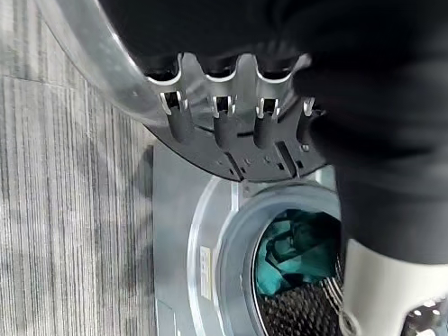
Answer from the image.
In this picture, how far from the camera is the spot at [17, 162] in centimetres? Estimated at 52.7 cm.
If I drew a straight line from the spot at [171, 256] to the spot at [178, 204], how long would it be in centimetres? Estimated: 11.6 cm.
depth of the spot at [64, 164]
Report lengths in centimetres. Maybe 56.8 cm.
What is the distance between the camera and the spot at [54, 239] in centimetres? I'd estimate 55.0 cm.
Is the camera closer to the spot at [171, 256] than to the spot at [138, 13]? no
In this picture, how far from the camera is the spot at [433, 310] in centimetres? 6.7 cm or so.
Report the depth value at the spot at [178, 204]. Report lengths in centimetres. It's 56.6 cm away.
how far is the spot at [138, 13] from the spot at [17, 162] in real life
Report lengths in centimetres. Straight line: 56.0 cm.
